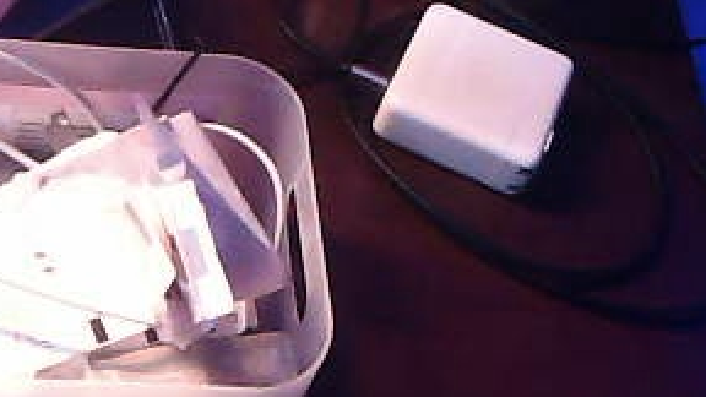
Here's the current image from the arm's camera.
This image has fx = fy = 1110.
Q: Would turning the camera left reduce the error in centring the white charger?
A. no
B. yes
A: A.
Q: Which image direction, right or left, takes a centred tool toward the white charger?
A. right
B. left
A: A.
